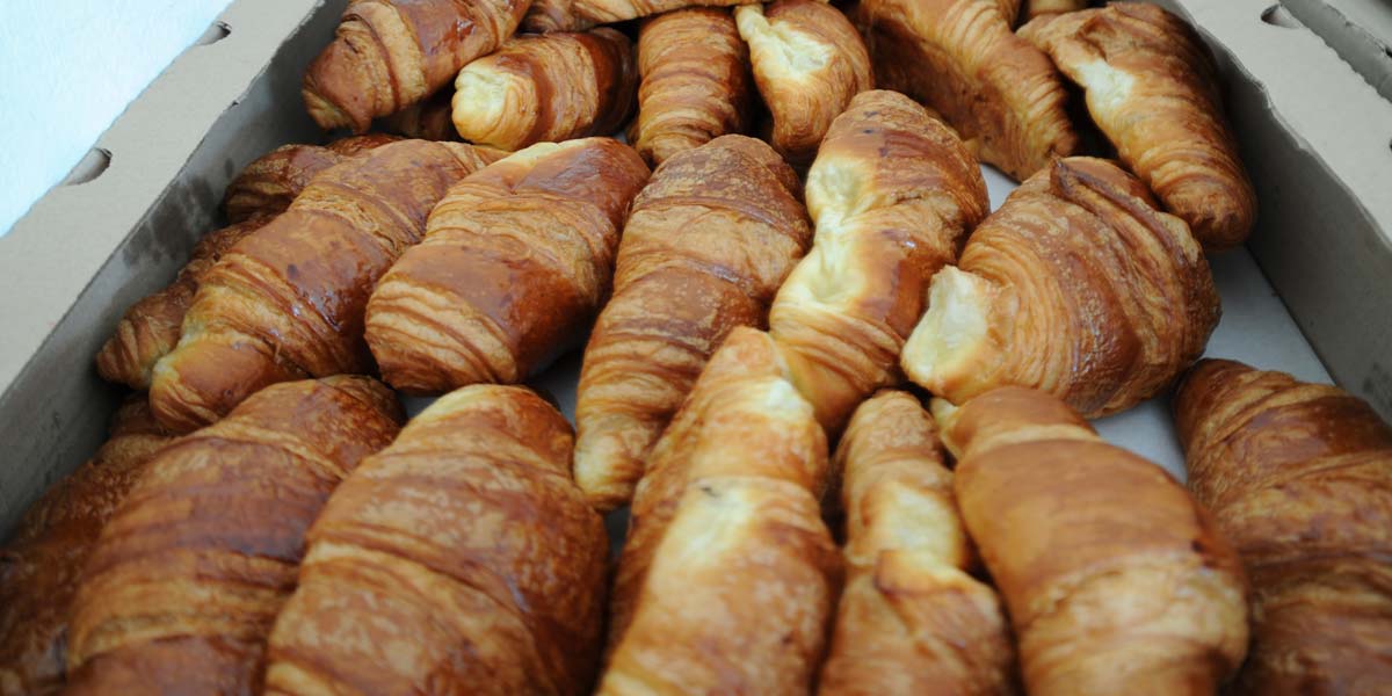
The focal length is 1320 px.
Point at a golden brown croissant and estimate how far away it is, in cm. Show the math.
Location: (680, 299)
Opposite edges: (584, 487), (763, 145)
Span in the image = sqrt((763 - 584)**2 + (487 - 145)**2) = 386 px
True span ~ 12.5 cm
Depth = focal length * true span / span in the image = 1320 * 12.5 / 386 = 42.7 cm
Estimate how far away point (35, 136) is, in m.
0.491
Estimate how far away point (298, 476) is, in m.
0.378
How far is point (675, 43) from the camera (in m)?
0.548
